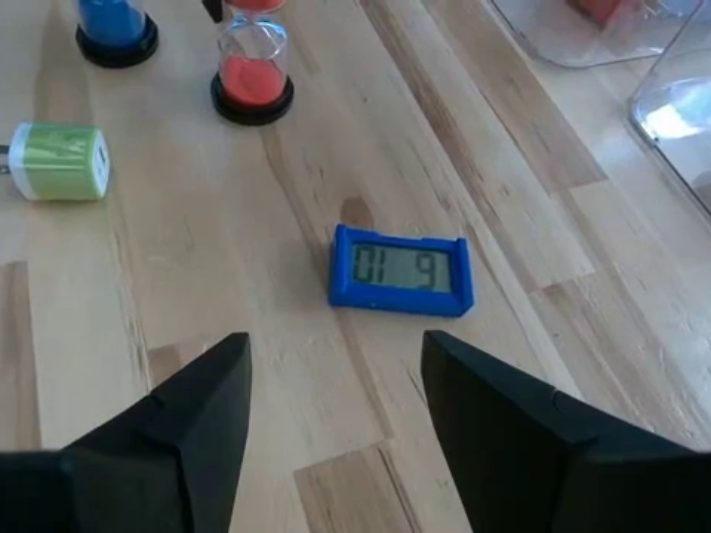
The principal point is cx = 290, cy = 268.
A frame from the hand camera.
<question>Estimate the camera-relative 3D coordinates of the blue sand timer. Units: centimeters. Axes: x right, y down, z forward.</question>
<answer>(-10.0, -13.0, 26.2)</answer>
<question>x, y, z in centimeters of the small blue clock relative to the camera (x right, y down, z forward)?</question>
<answer>(4.6, 0.3, 21.6)</answer>
